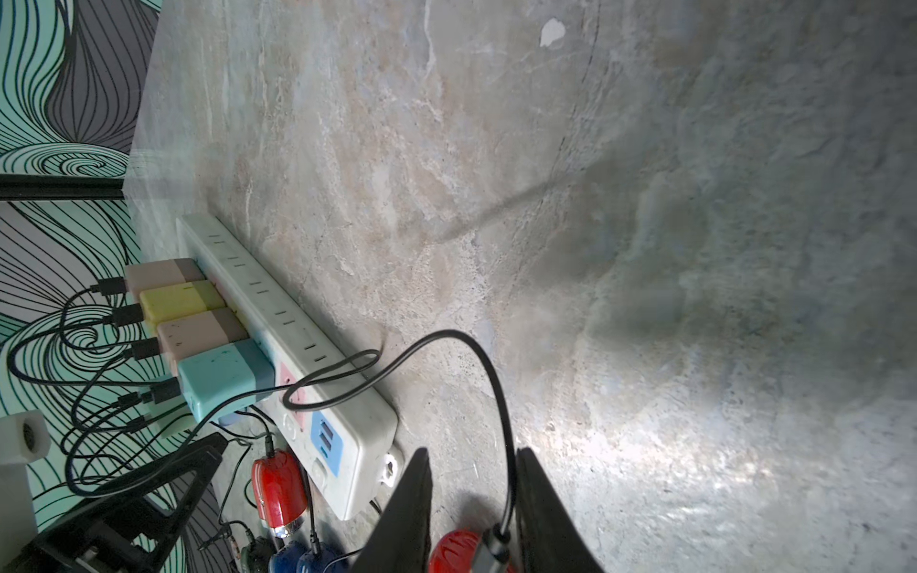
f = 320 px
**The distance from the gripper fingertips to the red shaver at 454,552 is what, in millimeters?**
102 millimeters.

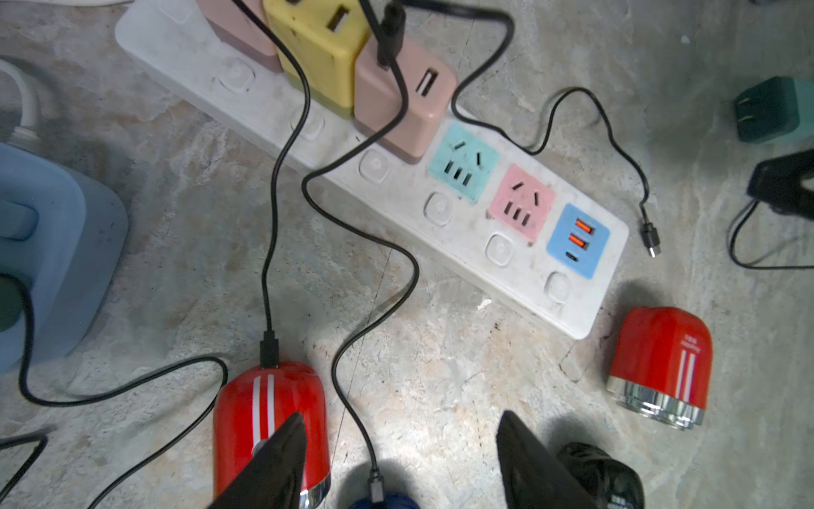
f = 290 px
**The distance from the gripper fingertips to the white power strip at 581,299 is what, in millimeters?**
133 millimeters.

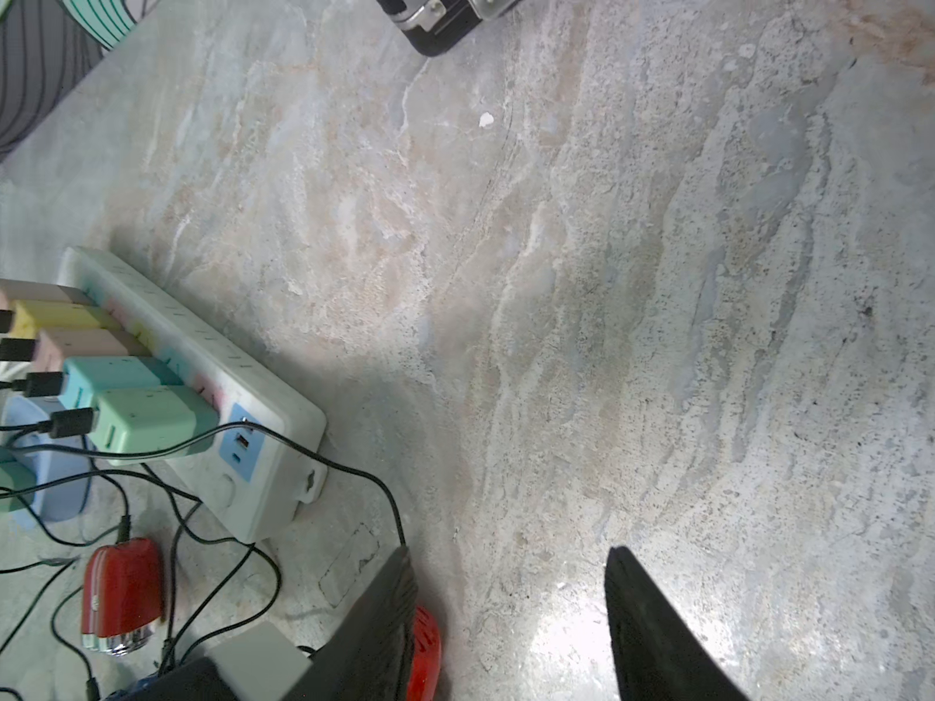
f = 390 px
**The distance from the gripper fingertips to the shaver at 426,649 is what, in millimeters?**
138 millimeters.

